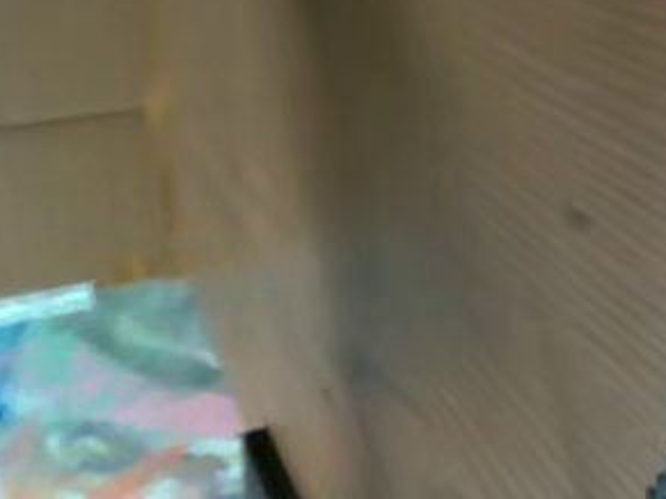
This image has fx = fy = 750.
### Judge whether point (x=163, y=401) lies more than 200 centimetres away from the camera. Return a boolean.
False

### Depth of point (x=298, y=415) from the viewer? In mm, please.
Around 452 millimetres.

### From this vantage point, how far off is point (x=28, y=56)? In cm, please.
Approximately 69.5 centimetres.

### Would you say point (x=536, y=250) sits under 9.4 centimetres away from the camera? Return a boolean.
False

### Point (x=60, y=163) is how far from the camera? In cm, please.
I'd say 75.8 centimetres.

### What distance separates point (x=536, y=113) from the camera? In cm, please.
About 17.9 centimetres from the camera.

